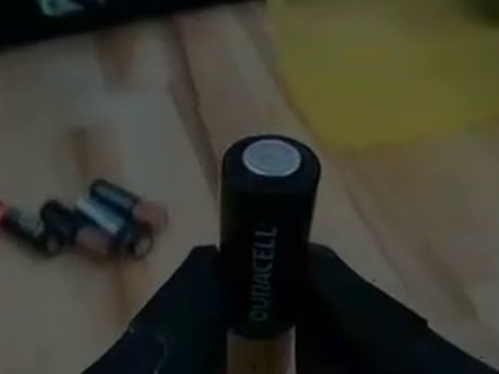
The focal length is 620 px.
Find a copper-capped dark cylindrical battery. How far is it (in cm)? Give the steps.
Location: (139, 208)
Edge pixels: (93, 182), (165, 222)
Span in pixels = sqrt((165 - 93)^2 + (222 - 182)^2) = 82 px
Physical span: about 4.6 cm
Depth = focal length * physical span / span in pixels = 620 * 4.6 / 82 = 34.8 cm
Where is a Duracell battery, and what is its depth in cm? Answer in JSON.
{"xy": [271, 165], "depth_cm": 8.5}
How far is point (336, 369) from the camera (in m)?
0.074
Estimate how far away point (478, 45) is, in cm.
33.0
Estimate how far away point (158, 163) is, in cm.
37.0
